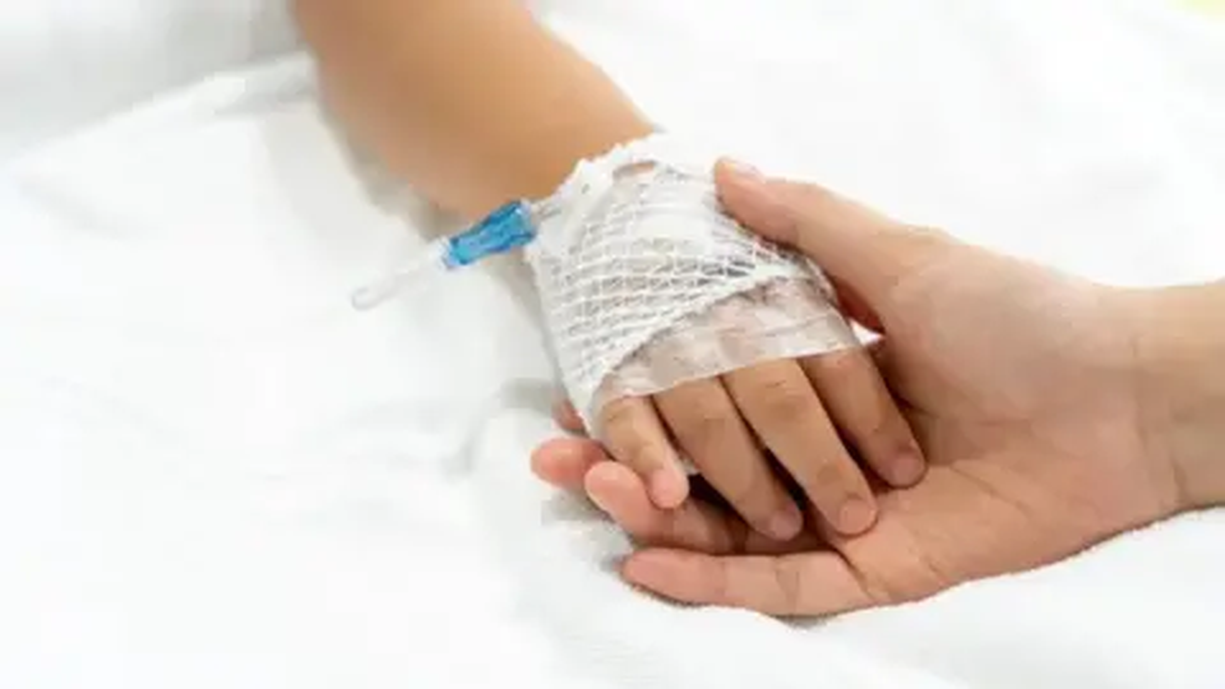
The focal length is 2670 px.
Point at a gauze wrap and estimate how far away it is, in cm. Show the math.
Position in the image: (667, 281)
Edges: (537, 238), (856, 343)
Span in pixels = sqrt((856 - 537)**2 + (343 - 238)**2) = 336 px
Real span ~ 8.0 cm
Distance from the camera = focal length * real span / span in pixels = 2670 * 8.0 / 336 = 63.6 cm
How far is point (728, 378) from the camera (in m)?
0.623
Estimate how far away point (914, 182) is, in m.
0.731
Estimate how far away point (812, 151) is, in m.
0.742
